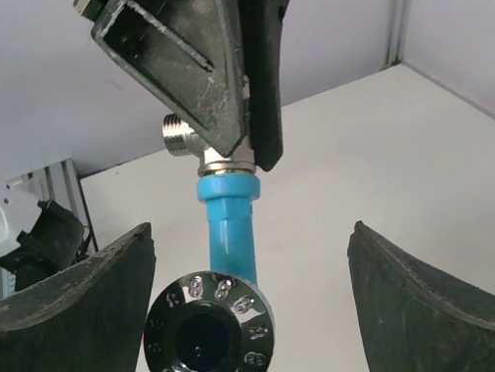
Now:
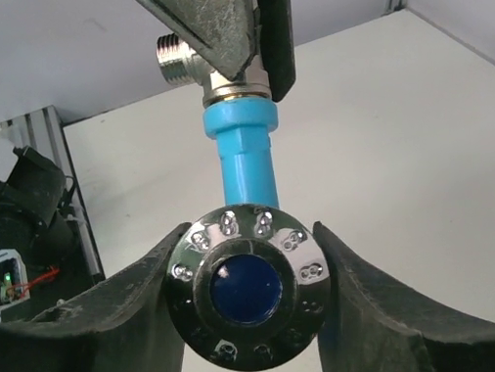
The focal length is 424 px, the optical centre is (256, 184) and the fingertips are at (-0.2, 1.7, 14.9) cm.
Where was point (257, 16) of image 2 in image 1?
[247, 104]
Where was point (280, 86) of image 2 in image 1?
[267, 160]
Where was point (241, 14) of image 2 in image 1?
[233, 103]
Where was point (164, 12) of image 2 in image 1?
[171, 100]
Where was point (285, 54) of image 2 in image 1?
[273, 132]
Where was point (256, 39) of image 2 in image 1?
[246, 123]
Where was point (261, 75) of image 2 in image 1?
[248, 154]
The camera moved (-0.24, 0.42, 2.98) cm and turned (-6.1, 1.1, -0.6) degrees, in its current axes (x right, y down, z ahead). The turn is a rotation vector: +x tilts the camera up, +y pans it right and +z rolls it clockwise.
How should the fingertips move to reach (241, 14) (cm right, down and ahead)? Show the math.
In image 1: (233, 103)
Lens distortion: small
Corrected for the turn = (233, 103) rotated by (6.1, -1.1, 0.6) degrees = (225, 55)
Shift in y = 55 − 14 = 41 px
Pixels from centre = 55 − 184 = -129 px
Depth = (focal length × move down − pixels from centre × move ahead) / shift = (424 × 0.42 − (-129) × 2.98) / 41 = (178.08 − (-384.42)) / 41 = 562.5 / 41 = 13.7 cm
Right of the camera = (x − centre x) × depth / focal length = (241 − 256) × 13.7 / 424 = -0.5 cm
Down from the camera = (y − centre y) × depth / focal length = (14 − 184) × 13.7 / 424 = -5.5 cm
From the fingertips = (right, down, depth) − fingertips = (-0.5, -5.5, 13.7) − (-0.2, 1.7, 14.9) = (-0.3, -7.2, -1.2) cm
Between the fingers? no
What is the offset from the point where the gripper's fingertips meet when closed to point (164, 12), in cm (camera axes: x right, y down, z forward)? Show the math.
In image 1: (171, 100)
Lens distortion: small
Corrected for the turn = (171, 100) rotated by (6.1, -1.1, 0.6) degrees = (161, 50)
Shift in y = 50 − 12 = 38 px
Pixels from centre = 50 − 184 = -134 px
Depth = (focal length × move down − pixels from centre × move ahead) / shift = (424 × 0.42 − (-134) × 2.98) / 38 = (178.08 − (-399.32)) / 38 = 577.4 / 38 = 15.2 cm
Right of the camera = (x − centre x) × depth / focal length = (164 − 256) × 15.2 / 424 = -3.3 cm
Down from the camera = (y − centre y) × depth / focal length = (12 − 184) × 15.2 / 424 = -6.2 cm
From the fingertips = (right, down, depth) − fingertips = (-3.3, -6.2, 15.2) − (-0.2, 1.7, 14.9) = (-3.1, -7.9, 0.3) cm
Between the fingers? no
